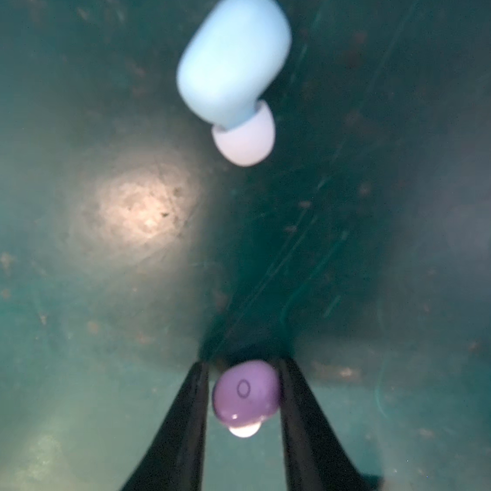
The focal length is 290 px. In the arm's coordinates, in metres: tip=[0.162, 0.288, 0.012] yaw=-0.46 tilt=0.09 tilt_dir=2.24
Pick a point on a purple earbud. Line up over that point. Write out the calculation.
Purple earbud: at (244, 390)
Spot straight below the gripper: (253, 381)
Error right in the image ≈ -0.002 m
Error up in the image ≈ 0.007 m (as if seen from straight overhead; perspective puts the point's pixel below the landing spot)
Image right, in the arm's axes = (cos(yaw), sin(yaw)) = (cos(-0.46), sin(-0.46)) = (0.896, -0.444)
Image up, in the arm's axes = (-sin(yaw), cos(yaw)) = (0.444, 0.896)
Move = error right × image right + error up × image up = -0.002 × (0.896, -0.444) + 0.007 × (0.444, 0.896) = (0.001, 0.007) m
New position = tip + move = (0.162, 0.288) + (0.001, 0.007) = (0.163, 0.295) m
Length of the move = √(0.001² + 0.007²) = 0.007 m
Lined up to begin with (within 0.02 m)? 0.007 < 0.02, so yes
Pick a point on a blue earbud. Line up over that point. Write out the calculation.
Blue earbud: at (233, 66)
Spot straight below the gripper: (253, 381)
Error right in the image ≈ -0.006 m
Error up in the image ≈ 0.085 m
Image right, in the arm's axes = (cos(yaw), sin(yaw)) = (cos(-0.46), sin(-0.46)) = (0.896, -0.444)
Image up, in the arm's axes = (-sin(yaw), cos(yaw)) = (0.444, 0.896)
Move = error right × image right + error up × image up = -0.006 × (0.896, -0.444) + 0.085 × (0.444, 0.896) = (0.032, 0.079) m
New position = tip + move = (0.162, 0.288) + (0.032, 0.079) = (0.194, 0.367) m
Length of the move = √(0.032² + 0.079²) = 0.085 m
Lined up to begin with (within 0.02 m)? 0.085 ≥ 0.02, so no
